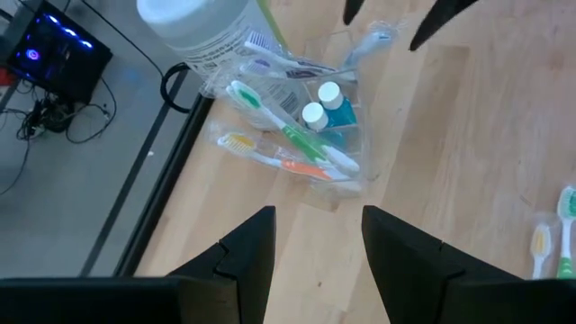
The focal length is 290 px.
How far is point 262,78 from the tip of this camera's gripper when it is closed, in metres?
0.219

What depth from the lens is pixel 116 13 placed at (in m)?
2.341

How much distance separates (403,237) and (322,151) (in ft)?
0.741

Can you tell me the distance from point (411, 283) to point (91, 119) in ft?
8.001

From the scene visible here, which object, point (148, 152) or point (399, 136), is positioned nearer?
point (399, 136)

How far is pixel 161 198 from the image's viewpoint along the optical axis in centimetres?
44.1

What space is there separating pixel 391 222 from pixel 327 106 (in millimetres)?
226

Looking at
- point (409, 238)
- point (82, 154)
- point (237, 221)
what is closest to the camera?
point (409, 238)

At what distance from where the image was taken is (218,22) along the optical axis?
24.4 cm

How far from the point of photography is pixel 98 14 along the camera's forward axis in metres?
2.418

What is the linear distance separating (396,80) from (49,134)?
2.622 metres

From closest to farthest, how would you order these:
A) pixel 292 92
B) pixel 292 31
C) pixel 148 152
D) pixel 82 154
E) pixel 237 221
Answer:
pixel 292 92 < pixel 237 221 < pixel 292 31 < pixel 148 152 < pixel 82 154

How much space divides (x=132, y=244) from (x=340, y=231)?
0.306 m

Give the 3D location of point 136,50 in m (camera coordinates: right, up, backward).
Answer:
(-1.110, 0.821, -2.081)

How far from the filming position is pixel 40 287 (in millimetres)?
35

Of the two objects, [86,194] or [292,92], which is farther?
[86,194]

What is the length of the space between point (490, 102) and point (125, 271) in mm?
522

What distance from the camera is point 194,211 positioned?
0.423 meters

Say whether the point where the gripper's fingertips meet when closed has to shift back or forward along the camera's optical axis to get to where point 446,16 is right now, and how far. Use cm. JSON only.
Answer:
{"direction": "forward", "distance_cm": 8.6}

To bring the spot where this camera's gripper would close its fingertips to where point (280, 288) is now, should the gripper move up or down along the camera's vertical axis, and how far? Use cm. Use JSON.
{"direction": "down", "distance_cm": 12.7}

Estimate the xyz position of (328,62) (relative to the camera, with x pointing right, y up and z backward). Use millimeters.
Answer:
(55, 149, -424)

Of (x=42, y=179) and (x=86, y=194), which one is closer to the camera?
(x=86, y=194)

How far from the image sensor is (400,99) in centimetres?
36.7

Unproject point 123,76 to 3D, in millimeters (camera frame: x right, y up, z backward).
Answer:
(-1176, 626, -2039)

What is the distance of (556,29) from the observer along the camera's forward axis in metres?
0.327

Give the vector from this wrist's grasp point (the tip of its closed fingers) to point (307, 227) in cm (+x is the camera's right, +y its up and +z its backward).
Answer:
(1.1, -5.7, -24.7)

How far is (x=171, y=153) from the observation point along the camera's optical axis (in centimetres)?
45.2
